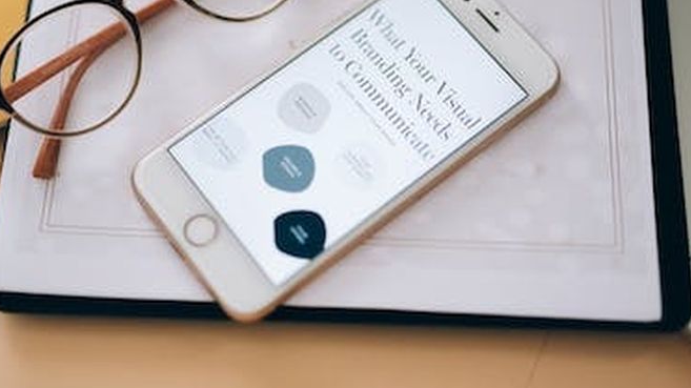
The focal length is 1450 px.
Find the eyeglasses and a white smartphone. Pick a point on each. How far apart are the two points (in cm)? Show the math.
Eyeglasses: at (107, 26), depth ≈ 50.5 cm
White smartphone: at (341, 137), depth ≈ 48.4 cm
Offset across the image ≈ 8.9 cm
Depth offset = 50.5 - 48.4 = 2.1 cm
Straight-line distance = sqrt(offset across the image^2 + depth offset^2) = sqrt(8.9^2 + 2.1^2) = 9.1 cm
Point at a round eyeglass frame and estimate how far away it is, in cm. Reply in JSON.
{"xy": [129, 17], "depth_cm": 49.8}
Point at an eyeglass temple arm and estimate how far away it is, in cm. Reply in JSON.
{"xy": [148, 13], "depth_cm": 50.6}
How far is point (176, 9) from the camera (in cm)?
51.1
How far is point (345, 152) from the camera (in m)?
0.48
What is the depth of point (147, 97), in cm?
49.7
